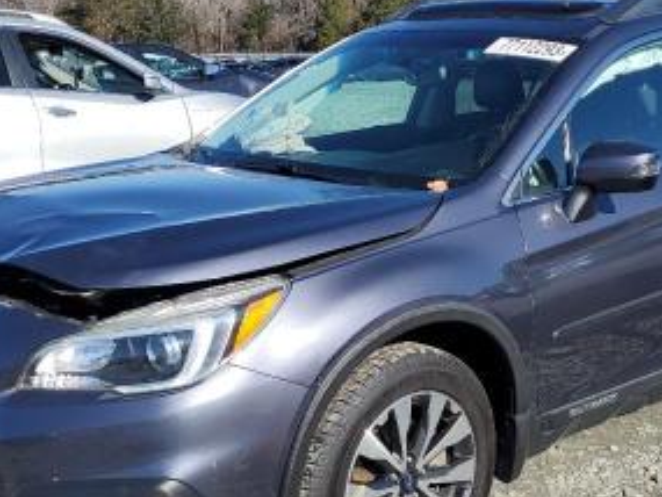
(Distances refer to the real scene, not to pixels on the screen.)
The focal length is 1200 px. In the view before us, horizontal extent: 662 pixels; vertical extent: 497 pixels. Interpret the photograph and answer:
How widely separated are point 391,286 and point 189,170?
1.22m

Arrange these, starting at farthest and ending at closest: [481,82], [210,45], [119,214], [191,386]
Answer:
[210,45] > [481,82] > [119,214] > [191,386]

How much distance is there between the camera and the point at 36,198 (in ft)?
13.2

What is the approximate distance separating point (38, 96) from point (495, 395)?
18.7 ft

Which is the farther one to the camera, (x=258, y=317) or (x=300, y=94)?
(x=300, y=94)

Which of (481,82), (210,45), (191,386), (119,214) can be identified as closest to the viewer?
(191,386)

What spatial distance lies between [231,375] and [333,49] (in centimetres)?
244

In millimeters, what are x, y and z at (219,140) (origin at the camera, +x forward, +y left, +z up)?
(4895, 442, 430)

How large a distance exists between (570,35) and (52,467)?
2.39 metres

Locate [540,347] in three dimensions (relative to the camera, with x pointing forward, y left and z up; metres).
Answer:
(3.85, -0.68, -0.32)

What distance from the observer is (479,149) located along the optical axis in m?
4.01

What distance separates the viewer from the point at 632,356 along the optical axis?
4.18 m

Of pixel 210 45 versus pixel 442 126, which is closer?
pixel 442 126

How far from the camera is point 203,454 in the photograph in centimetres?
313

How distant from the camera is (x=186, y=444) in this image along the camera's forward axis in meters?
3.11

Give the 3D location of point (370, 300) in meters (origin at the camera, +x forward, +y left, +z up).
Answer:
(3.41, -0.11, -0.15)

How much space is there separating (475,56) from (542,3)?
1.55 feet

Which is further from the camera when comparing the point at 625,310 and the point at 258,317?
the point at 625,310

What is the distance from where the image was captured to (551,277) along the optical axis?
12.7 feet

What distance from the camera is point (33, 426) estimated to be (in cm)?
315

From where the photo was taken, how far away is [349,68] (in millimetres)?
4987

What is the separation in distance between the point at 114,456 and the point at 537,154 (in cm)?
172

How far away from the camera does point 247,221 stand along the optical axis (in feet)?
11.6
